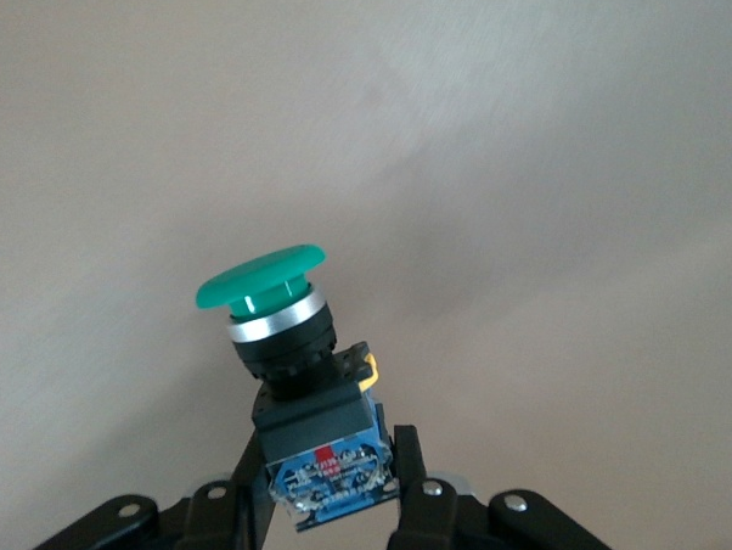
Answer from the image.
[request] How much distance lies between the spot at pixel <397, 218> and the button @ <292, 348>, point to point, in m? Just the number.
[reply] 0.118
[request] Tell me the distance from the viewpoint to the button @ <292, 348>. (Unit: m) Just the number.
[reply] 0.130
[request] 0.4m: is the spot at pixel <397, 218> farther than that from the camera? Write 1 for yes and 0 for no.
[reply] 0
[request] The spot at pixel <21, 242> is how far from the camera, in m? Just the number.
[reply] 0.224
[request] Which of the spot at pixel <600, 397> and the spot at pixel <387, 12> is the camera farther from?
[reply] spot at pixel <600, 397>
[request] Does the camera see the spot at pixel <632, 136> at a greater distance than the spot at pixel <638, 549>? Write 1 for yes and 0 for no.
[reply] 0
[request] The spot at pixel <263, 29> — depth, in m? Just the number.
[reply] 0.211
